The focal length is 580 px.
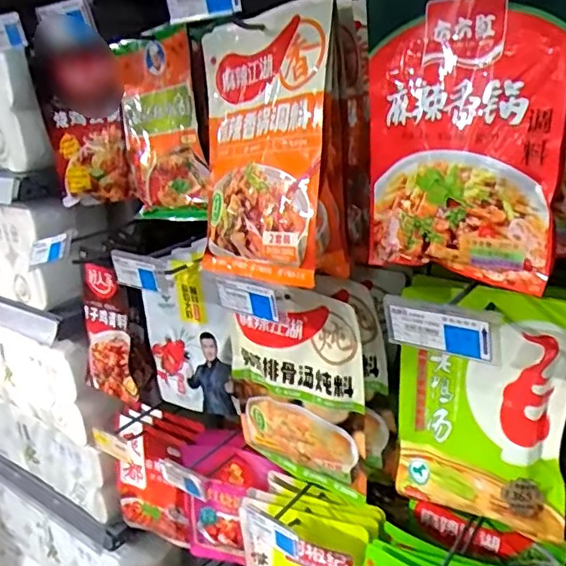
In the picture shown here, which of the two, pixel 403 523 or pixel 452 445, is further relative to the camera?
pixel 403 523

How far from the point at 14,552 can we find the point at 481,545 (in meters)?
1.113

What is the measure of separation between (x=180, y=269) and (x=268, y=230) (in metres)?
0.230

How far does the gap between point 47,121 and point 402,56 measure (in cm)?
54.5

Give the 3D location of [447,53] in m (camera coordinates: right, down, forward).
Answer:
(0.134, -0.186, 0.469)

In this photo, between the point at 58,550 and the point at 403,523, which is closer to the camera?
the point at 403,523

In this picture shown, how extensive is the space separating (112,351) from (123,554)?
48.0 cm

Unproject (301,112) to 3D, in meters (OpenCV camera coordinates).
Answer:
(0.018, -0.162, 0.549)

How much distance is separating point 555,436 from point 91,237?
691mm

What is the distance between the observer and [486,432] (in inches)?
22.77

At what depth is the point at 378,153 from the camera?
21.16 inches

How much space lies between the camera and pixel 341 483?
0.701 meters

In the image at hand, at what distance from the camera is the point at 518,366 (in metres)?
0.569

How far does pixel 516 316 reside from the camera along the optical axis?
573 mm

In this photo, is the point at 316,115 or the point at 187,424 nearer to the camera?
the point at 316,115

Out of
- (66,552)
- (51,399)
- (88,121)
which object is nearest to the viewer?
(88,121)

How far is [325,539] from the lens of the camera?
0.749 meters

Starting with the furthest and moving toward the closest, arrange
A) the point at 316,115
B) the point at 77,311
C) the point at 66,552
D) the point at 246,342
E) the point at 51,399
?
the point at 66,552
the point at 51,399
the point at 77,311
the point at 246,342
the point at 316,115

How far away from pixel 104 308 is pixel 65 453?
410 millimetres

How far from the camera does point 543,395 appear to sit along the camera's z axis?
21.79 inches

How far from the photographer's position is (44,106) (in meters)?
0.804

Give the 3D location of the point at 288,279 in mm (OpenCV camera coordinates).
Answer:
(6, -3, 580)

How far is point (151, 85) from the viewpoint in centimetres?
74.8
